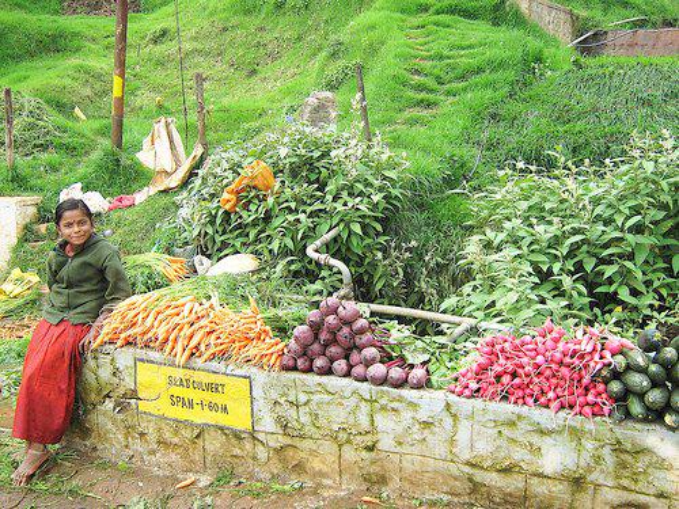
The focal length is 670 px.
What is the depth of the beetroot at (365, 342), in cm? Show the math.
Edges: (354, 343), (373, 338)
Actual size ≈ 11.9 cm
Apparent size = sqrt((373 - 354)^2 + (343 - 338)^2) = 20 px
Distance = focal length * actual size / apparent size = 670 * 11.9 / 20 = 398.6 cm
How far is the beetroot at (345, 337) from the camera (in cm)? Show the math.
Edges: (345, 326), (345, 349)
Actual size ≈ 13.8 cm
Apparent size = 349 - 326 = 23 px
Distance = focal length * actual size / apparent size = 670 * 13.8 / 23 = 402.0 cm
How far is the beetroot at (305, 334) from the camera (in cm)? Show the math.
Edges: (303, 324), (303, 347)
Actual size ≈ 13.6 cm
Apparent size = 347 - 324 = 23 px
Distance = focal length * actual size / apparent size = 670 * 13.6 / 23 = 396.2 cm
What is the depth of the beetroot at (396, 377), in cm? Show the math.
Edges: (396, 366), (396, 387)
Actual size ≈ 12.1 cm
Apparent size = 387 - 366 = 21 px
Distance = focal length * actual size / apparent size = 670 * 12.1 / 21 = 386.0 cm
